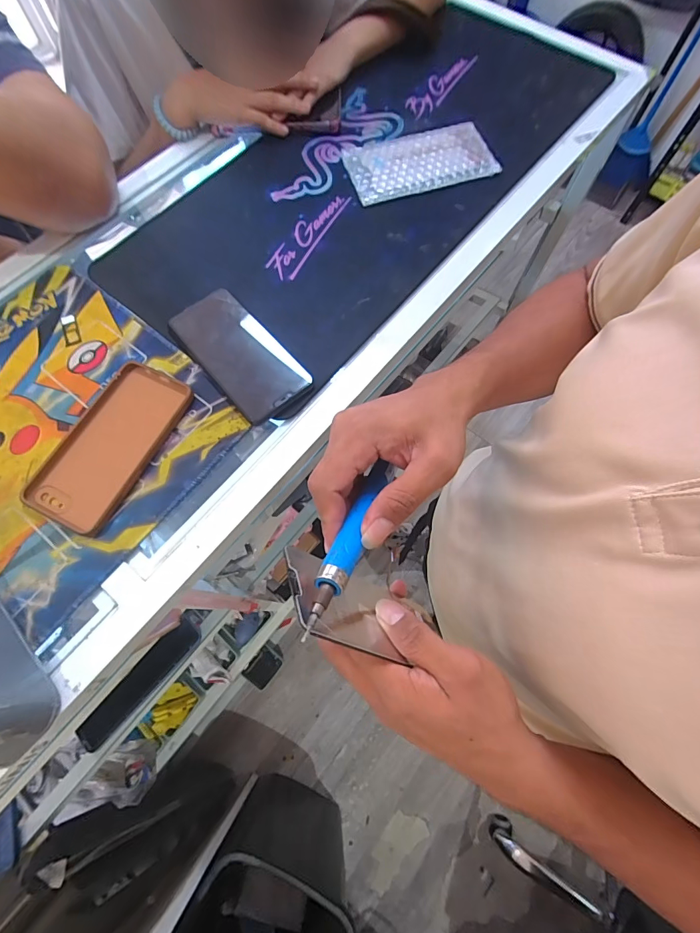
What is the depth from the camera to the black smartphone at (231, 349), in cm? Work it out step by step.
Opposite edges: (193, 303), (287, 406)
True span across the line of sight ≈ 13.8 cm
Span in pixels = √((287 - 193)² + (406 - 303)²) = 139 px
Focal length ≈ 410 px
Distance = focal length · true span / span in pixels = 410 · 13.8 / 139 = 40.7 cm
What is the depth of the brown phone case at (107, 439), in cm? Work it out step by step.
Opposite edges: (164, 373), (53, 522)
True span across the line of sight ≈ 16.9 cm
Span in pixels = √((164 - 53)² + (522 - 373)²) = 186 px
Distance = focal length · true span / span in pixels = 410 · 16.9 / 186 = 37.3 cm
